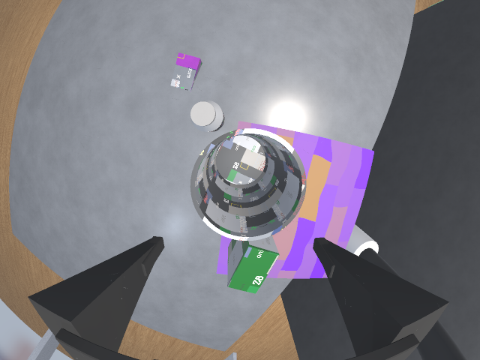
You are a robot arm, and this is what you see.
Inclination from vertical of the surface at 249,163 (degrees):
90 deg
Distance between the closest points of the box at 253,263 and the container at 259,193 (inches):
2.0 inches
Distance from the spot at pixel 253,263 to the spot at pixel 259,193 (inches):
4.3 inches
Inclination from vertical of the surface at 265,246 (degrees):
0 deg
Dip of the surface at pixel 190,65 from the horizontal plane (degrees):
25 deg
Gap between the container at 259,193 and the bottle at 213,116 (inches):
0.6 inches
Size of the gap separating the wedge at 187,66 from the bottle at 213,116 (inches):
1.8 inches
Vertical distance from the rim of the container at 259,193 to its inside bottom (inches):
7.4 inches
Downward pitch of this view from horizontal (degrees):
76 deg
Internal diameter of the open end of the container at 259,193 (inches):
4.1 inches
